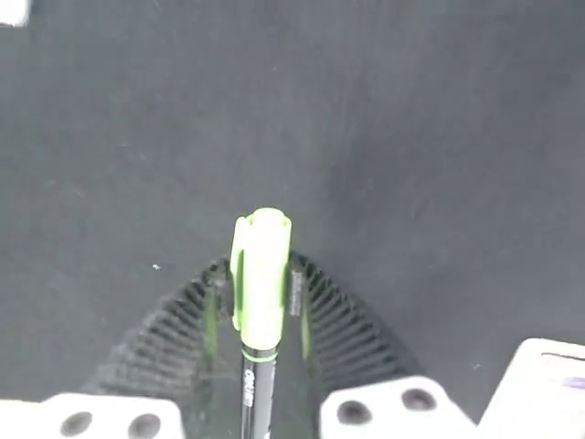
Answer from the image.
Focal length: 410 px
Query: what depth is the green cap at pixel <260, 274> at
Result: Looks like 12.4 cm.
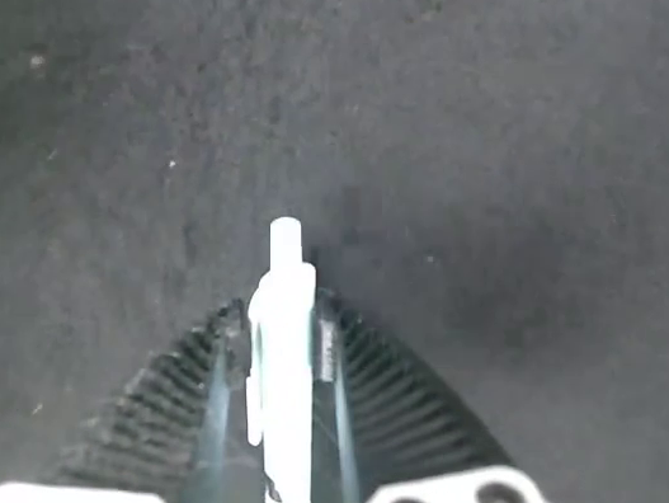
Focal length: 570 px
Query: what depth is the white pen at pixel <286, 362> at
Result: Looks like 12.8 cm.
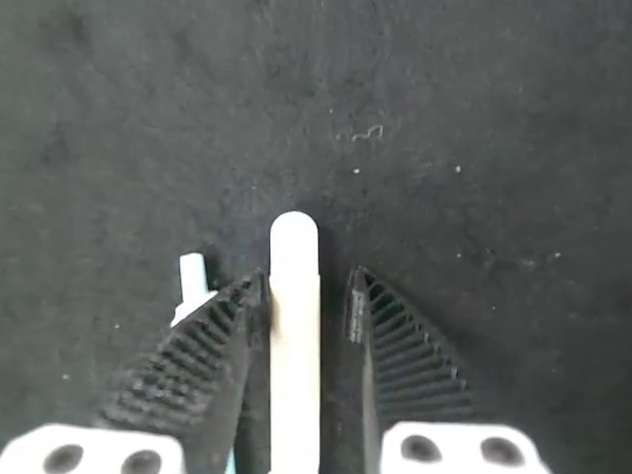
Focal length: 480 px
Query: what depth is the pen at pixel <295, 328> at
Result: Looks like 12.1 cm.
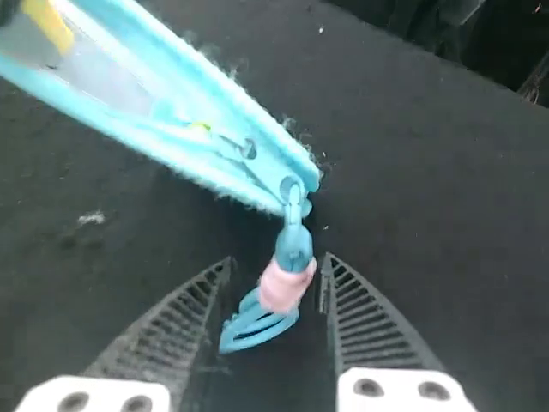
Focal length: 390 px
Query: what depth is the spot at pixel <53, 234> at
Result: Looks like 25.3 cm.
